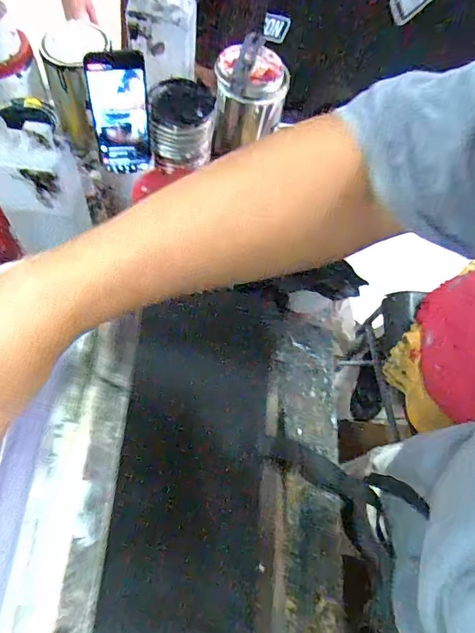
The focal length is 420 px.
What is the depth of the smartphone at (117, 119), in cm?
58.5
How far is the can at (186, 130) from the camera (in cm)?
64.3
